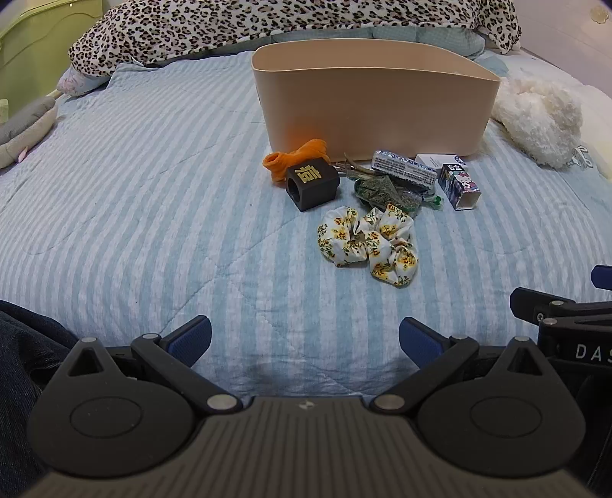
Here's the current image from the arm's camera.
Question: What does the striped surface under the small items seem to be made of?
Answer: Quilted fabric

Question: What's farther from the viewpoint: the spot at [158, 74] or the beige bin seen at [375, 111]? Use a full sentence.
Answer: As for the spot at [158, 74] and the beige bin seen at [375, 111], the farther away is the spot at [158, 74].

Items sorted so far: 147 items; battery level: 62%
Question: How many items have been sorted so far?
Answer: 147 items

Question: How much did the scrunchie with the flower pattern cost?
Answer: The photo can't tell us what the scrunchie cost.

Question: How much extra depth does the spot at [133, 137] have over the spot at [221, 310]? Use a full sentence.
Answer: Behind the spot at [221, 310], at a greater camera distance, sits the spot at [133, 137], by 0.167 metres.

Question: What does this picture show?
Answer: A robot gripper faces a blue-and-white striped bed cover holding a beige bin, a floral scrunchie and a few other small items, with a leopard-print cloth behind.

